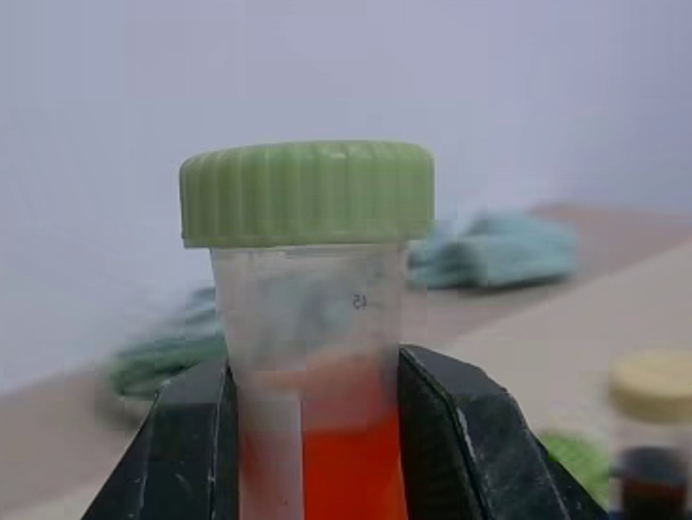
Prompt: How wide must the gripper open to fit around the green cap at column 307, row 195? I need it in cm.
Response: roughly 1.1 centimeters

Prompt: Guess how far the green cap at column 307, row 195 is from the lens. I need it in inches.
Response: roughly 3.3 inches

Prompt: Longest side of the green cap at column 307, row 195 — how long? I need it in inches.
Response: roughly 1.2 inches

